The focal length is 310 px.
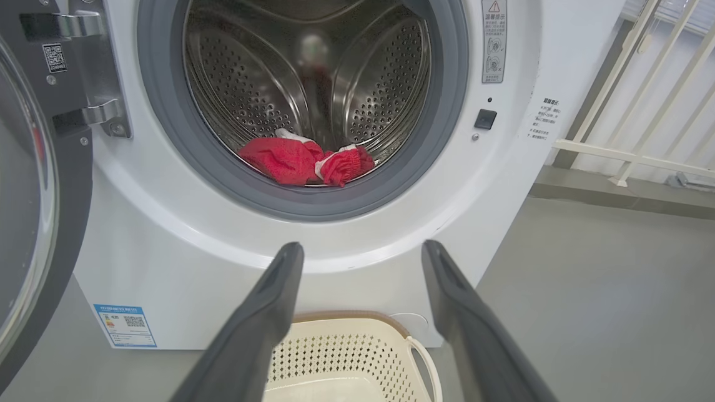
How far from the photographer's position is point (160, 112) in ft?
1.00

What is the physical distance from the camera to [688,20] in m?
1.05

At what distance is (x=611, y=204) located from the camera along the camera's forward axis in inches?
49.87

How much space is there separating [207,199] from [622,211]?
5.162ft

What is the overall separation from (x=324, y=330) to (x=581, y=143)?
1404mm

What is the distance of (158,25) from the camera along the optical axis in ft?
0.87

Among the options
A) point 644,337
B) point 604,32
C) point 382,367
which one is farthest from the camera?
point 644,337

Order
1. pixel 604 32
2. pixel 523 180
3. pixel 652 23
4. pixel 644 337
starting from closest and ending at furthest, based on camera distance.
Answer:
pixel 604 32
pixel 523 180
pixel 644 337
pixel 652 23

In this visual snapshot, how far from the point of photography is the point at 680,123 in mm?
1295

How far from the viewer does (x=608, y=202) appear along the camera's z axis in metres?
1.26

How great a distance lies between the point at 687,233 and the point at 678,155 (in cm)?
47.6

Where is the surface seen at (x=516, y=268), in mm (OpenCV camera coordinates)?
(455, 193, 852)

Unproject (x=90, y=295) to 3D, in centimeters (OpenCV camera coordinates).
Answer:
(-38.2, 13.5, 41.9)

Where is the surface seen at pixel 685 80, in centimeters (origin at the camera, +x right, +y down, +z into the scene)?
(136.0, -50.4, 116.1)

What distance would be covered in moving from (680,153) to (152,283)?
2.14 metres

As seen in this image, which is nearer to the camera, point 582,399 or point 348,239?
point 348,239

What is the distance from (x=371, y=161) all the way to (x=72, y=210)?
1.095 ft

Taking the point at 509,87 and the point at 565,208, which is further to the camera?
the point at 565,208

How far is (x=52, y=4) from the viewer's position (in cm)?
20.9

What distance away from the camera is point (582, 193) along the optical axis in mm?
1248

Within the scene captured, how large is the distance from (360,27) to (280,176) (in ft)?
1.06

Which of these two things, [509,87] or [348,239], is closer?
[509,87]

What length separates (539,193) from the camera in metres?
1.26
